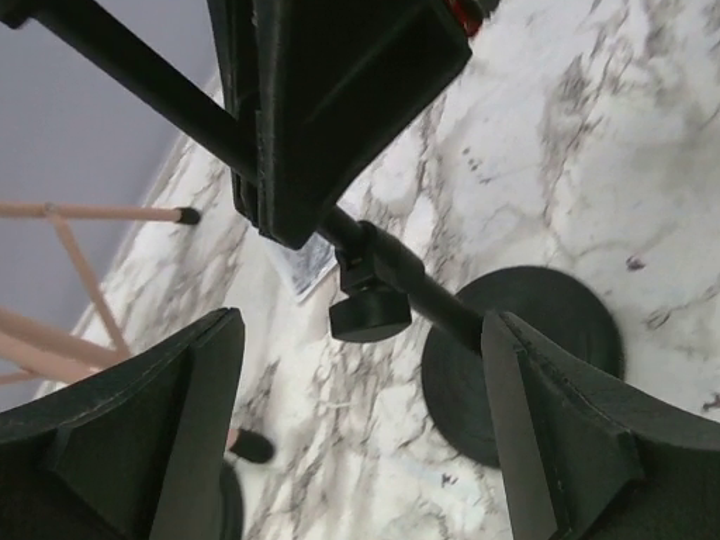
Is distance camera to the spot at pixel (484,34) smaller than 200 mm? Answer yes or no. No
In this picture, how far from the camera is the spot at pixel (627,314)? 276 mm
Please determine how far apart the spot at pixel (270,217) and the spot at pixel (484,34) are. 357 mm
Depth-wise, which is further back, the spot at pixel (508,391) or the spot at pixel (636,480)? The spot at pixel (508,391)
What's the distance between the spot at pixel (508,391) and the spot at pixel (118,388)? 78 mm
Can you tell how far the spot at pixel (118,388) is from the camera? 92 mm
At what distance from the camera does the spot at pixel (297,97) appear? 149 mm
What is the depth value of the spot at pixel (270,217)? 161 mm
